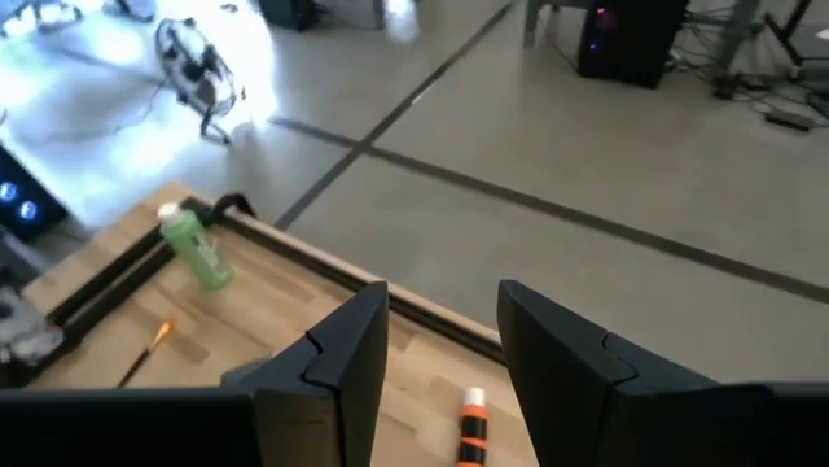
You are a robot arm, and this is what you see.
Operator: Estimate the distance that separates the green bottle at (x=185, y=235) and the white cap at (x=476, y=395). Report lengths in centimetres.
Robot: 45 centimetres
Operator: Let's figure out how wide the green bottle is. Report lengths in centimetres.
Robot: 5 centimetres
